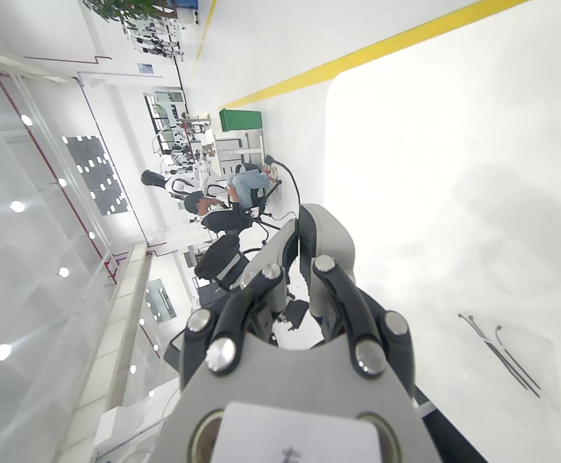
<question>Say which is nearer to the lens: the surface at (460, 397) or the surface at (256, 206).</question>
<answer>surface at (460, 397)</answer>
<question>the surface at (366, 318) vs the surface at (270, 179), which is further away</question>
<answer>surface at (270, 179)</answer>
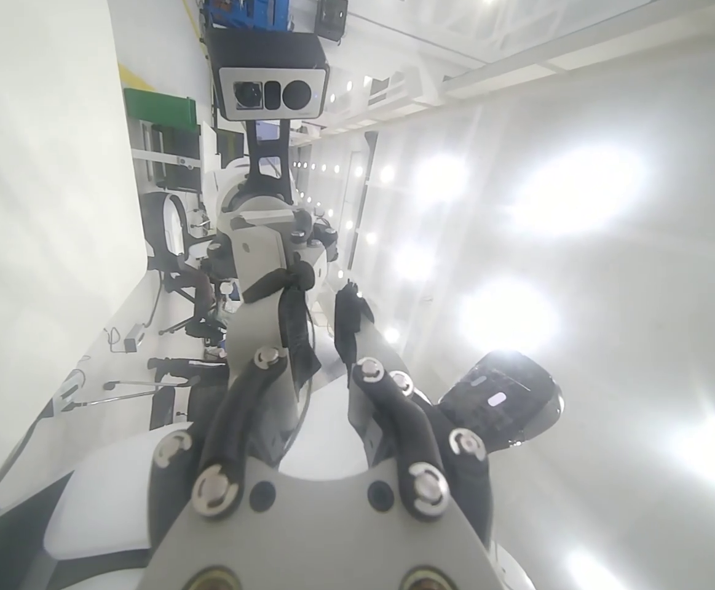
<question>Say which is nearer to the lens: the surface at (50, 218) or the surface at (301, 213).</question>
<answer>surface at (301, 213)</answer>
<question>the surface at (145, 327) vs the surface at (475, 392), which is further away</question>
<answer>surface at (145, 327)</answer>
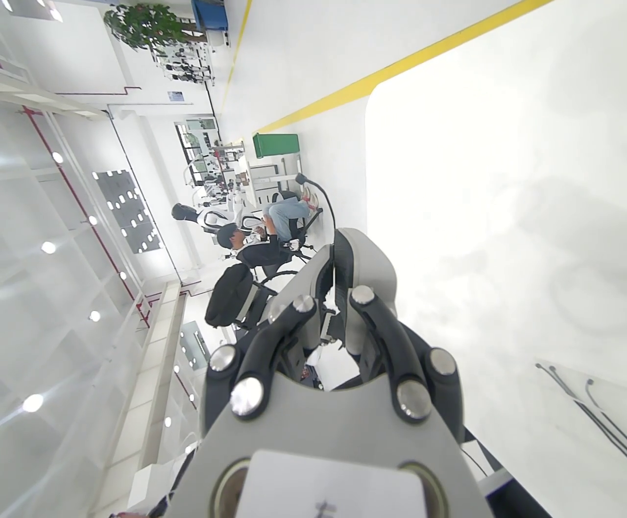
<question>Say which is nearer to the lens: the surface at (325, 119) or the surface at (112, 187).</question>
<answer>surface at (325, 119)</answer>
<question>the surface at (240, 365) vs the surface at (133, 186), which is further away</question>
<answer>surface at (133, 186)</answer>
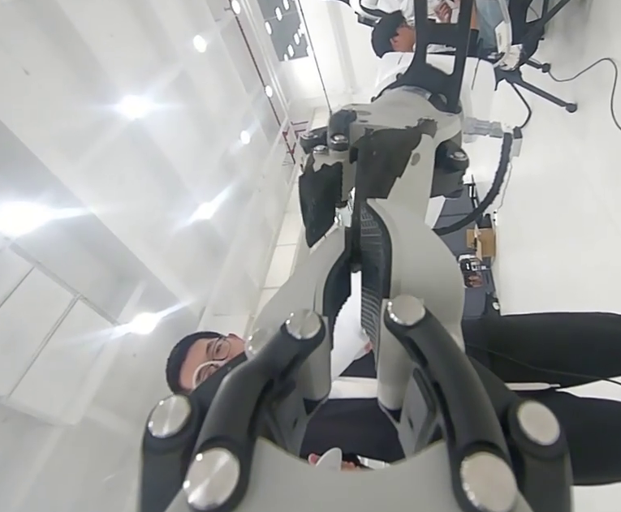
<question>Say which is nearer to the lens: the surface at (49, 412) or the surface at (533, 6).</question>
<answer>surface at (533, 6)</answer>
<question>the surface at (250, 38) vs the surface at (21, 484), which is further away</question>
<answer>surface at (250, 38)</answer>
